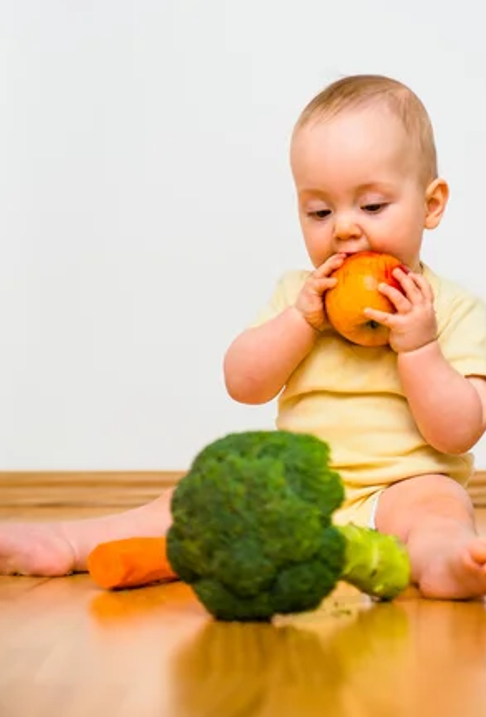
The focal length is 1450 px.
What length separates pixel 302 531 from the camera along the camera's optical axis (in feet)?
3.67

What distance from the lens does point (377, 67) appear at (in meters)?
2.32

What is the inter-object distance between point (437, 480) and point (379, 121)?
0.37 m

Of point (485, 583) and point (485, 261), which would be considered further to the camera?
point (485, 261)

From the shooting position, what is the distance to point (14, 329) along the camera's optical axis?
236 centimetres

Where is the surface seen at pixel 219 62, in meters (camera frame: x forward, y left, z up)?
(2.35, 0.04, 0.48)

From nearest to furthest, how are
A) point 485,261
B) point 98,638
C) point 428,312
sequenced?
point 98,638 < point 428,312 < point 485,261

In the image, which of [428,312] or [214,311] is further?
[214,311]

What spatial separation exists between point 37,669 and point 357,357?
663 millimetres

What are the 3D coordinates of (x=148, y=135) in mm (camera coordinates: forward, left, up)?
(2341, 154, 362)

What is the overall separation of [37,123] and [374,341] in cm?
104

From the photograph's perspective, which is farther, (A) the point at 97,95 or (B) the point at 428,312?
(A) the point at 97,95

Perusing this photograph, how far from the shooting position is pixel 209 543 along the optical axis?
3.72 feet

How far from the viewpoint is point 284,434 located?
3.90ft

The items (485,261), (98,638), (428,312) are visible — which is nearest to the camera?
(98,638)

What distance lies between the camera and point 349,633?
1.11m

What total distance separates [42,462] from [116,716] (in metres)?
1.55

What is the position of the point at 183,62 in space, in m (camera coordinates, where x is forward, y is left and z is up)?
(2.35, 0.10, 0.48)

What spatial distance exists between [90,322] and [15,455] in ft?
0.81

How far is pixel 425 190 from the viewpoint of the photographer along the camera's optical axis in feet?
5.04

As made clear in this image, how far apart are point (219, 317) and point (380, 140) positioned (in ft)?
2.90

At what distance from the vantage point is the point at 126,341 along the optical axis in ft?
7.69

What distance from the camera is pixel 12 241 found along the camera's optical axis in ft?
7.74
